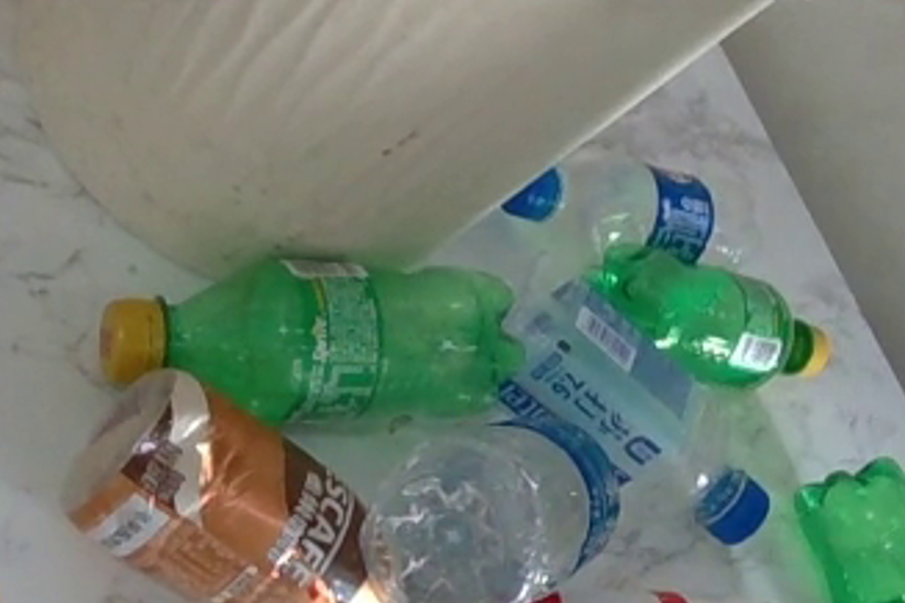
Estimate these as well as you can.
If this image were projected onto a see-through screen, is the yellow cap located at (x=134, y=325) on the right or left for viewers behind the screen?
right
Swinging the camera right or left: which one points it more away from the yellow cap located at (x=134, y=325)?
right
